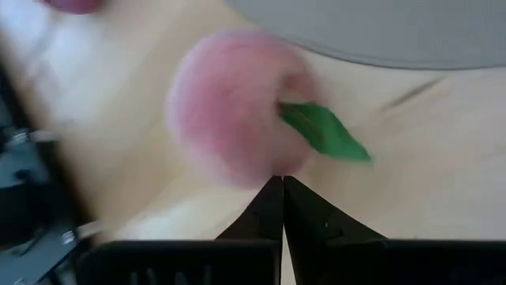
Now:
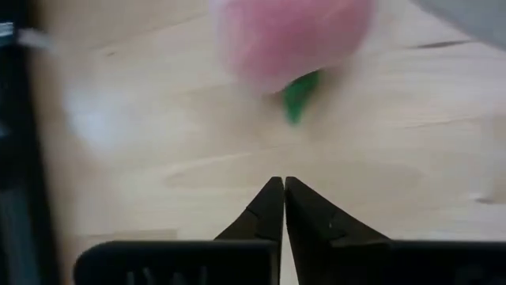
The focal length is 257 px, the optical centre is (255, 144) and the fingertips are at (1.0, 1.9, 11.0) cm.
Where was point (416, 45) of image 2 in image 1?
[390, 102]
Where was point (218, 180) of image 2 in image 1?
out of view
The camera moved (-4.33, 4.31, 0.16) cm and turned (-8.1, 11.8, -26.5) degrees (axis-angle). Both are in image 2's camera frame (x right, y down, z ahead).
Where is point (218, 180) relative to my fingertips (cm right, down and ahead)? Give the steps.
In image 1: out of view, so can't triangulate
Depth by eye ≈ 19.3 cm
Right of the camera = (x - centre x) · depth / focal length = (218 - 255) · 19.3 / 257 = -2.8 cm
Down from the camera = (y - centre y) · depth / focal length = (180 - 144) · 19.3 / 257 = 2.7 cm
Offset = (right, down, depth) - fingertips = (-2.8, 2.7, 19.3) - (1.0, 1.9, 11.0) = (-3.8, 0.8, 8.3) cm
Between the fingers? no
